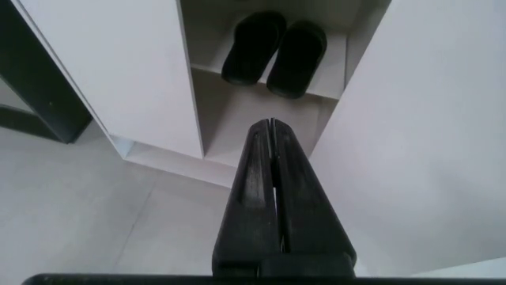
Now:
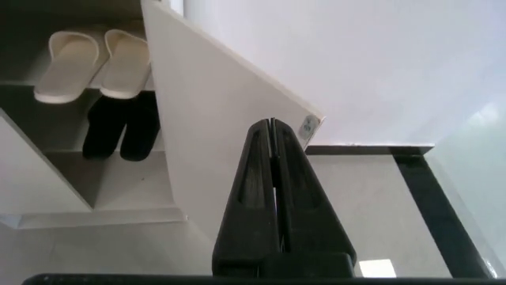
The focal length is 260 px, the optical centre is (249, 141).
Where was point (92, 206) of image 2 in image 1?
[205, 152]
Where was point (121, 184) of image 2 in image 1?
[241, 135]
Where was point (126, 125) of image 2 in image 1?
[277, 51]
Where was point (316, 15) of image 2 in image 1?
out of view
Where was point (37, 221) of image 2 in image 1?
[148, 156]
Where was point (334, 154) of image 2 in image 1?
out of view
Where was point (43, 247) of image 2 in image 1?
[148, 183]
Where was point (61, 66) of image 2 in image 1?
out of view
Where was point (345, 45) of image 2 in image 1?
out of view
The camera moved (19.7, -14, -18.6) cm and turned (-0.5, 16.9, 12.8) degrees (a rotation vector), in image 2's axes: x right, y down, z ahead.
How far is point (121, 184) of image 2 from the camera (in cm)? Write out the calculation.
Match in image 1: (241, 135)
Lens distortion: small
Corrected for the turn = (241, 135) rotated by (0.5, -16.9, -12.8) degrees = (160, 143)
Disparity in y = 143 - 184 = -41 px
Pixels from centre = 143 - 141 = 2 px
Depth = (focal length * move down - pixels from centre * move ahead) / disparity = (260 * (-14) - 2 * (-18.6)) / (-41) = (-3640 - (-37.2)) / (-41) = -3602.8 / (-41) = 87.9 cm
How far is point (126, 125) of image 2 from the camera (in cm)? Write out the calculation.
Match in image 1: (277, 51)
Lens distortion: small
Corrected for the turn = (277, 51) rotated by (0.5, -16.9, -12.8) degrees = (179, 51)
Disparity in y = 51 - 125 = -74 px
Pixels from centre = 51 - 141 = -90 px
Depth = (focal length * move down - pixels from centre * move ahead) / disparity = (260 * (-14) - (-90) * (-18.6)) / (-74) = (-3640 - 1674) / (-74) = -5314 / (-74) = 71.8 cm
